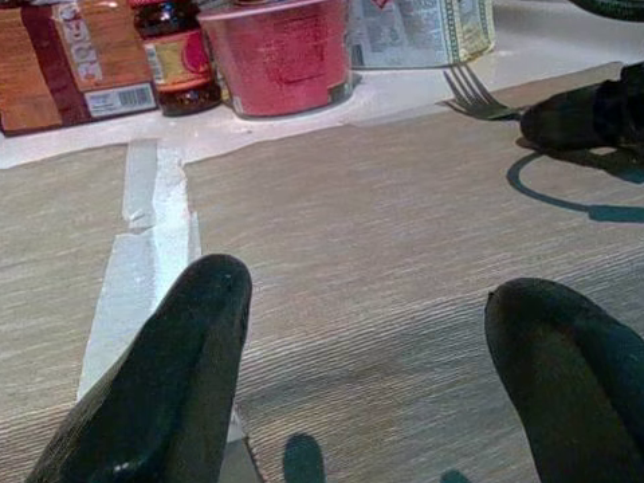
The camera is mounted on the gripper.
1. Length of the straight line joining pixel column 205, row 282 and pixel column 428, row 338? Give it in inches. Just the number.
4.6
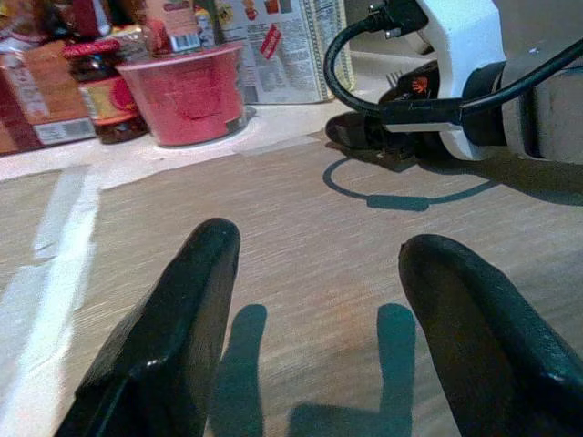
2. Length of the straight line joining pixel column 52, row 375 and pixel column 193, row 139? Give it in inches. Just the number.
10.9
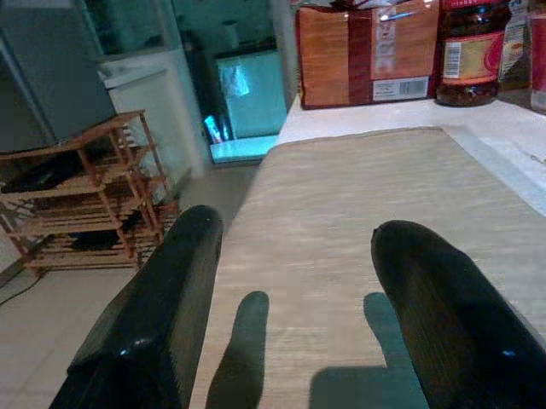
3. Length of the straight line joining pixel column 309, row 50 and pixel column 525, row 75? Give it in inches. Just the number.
9.8
